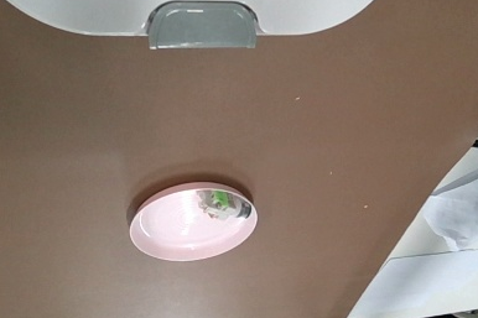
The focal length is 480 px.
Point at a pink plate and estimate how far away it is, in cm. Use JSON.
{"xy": [195, 220], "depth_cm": 69.6}
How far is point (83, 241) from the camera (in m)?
0.688
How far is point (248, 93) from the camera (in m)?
0.534
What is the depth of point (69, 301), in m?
0.819
